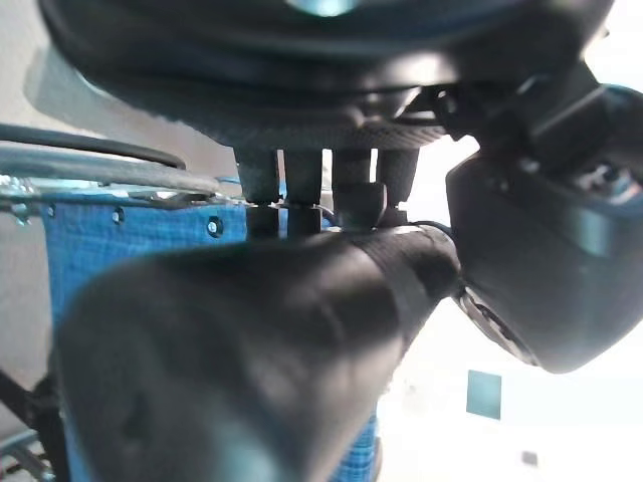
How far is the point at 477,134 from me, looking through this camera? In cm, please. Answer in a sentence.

Measured from the camera, the point at 477,134 is 7 centimeters away.

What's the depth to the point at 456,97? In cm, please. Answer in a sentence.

The z-distance from the camera to the point at 456,97 is 7 centimeters.

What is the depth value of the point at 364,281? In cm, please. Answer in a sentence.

The distance between the lens and the point at 364,281 is 7 centimeters.

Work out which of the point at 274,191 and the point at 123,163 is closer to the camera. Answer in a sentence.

Checking the point at 274,191 against the point at 123,163, the one with less depth is the point at 274,191.

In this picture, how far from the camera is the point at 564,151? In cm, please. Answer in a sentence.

Along the camera's viewing axis, the point at 564,151 is 6 centimeters out.

